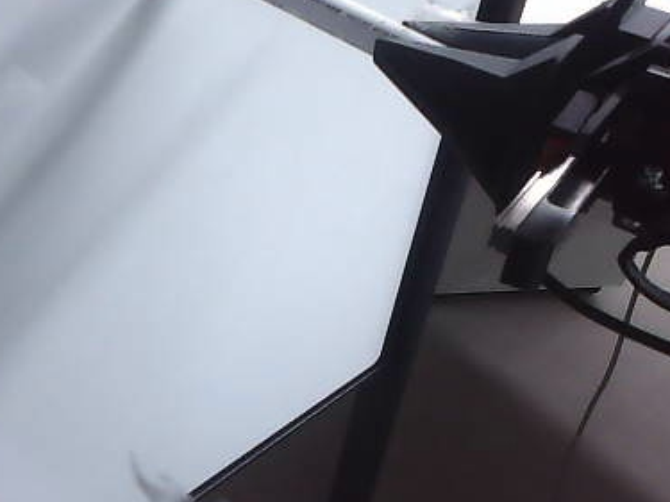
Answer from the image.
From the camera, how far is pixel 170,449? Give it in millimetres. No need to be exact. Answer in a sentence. Relative to the camera, pixel 170,449 sits at a depth of 557 mm.
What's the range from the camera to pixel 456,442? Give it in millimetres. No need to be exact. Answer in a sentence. Seen from the camera, pixel 456,442 lies at a depth of 1656 mm.
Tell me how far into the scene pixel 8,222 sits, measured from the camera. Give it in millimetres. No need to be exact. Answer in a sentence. In camera coordinates, pixel 8,222 has a depth of 348 mm.
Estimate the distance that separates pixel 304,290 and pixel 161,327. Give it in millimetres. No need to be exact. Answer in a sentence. A string stretched from pixel 304,290 to pixel 161,327 would measure 137 mm.
